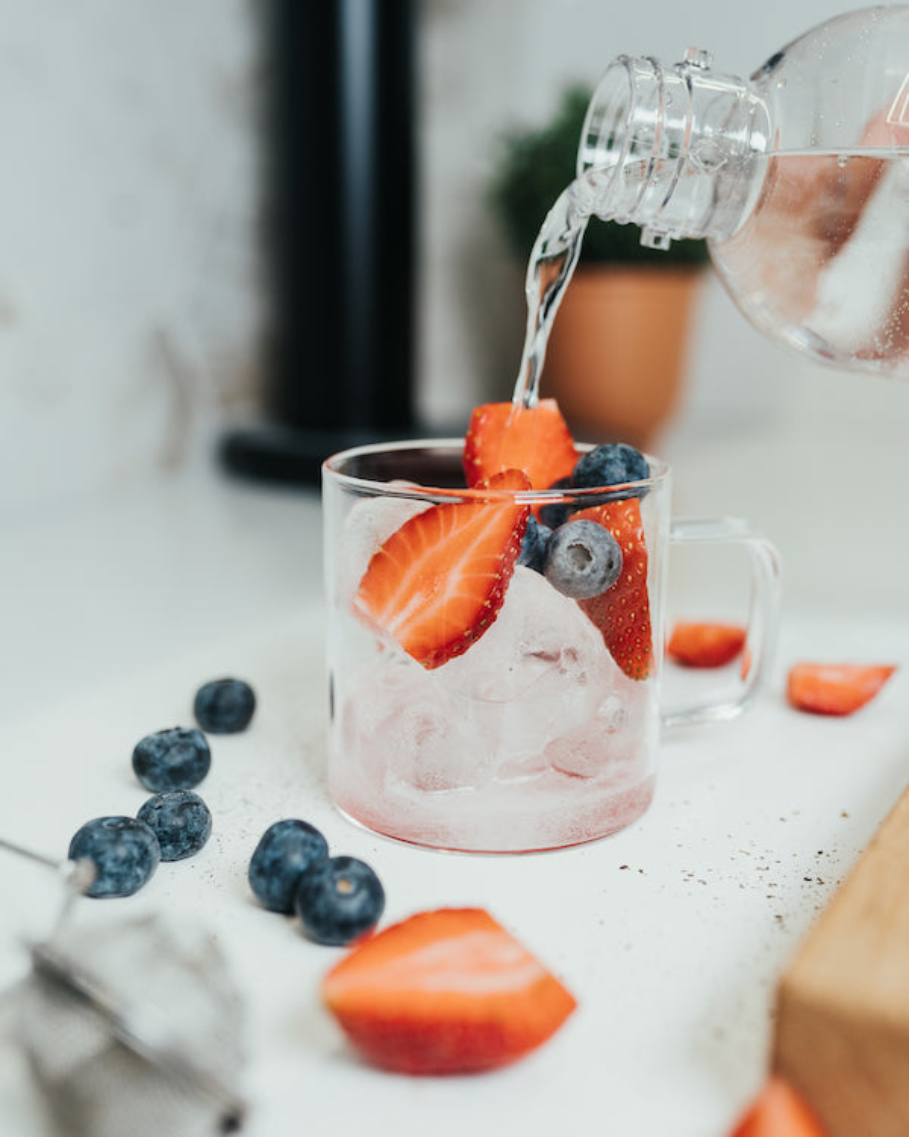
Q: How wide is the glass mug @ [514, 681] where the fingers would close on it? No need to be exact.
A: 9 cm
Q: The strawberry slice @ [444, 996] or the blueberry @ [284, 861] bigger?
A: the strawberry slice
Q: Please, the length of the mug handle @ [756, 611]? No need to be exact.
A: 5 cm
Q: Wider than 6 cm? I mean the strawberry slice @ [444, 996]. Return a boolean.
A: false
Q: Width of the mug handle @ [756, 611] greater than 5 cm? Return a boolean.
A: false
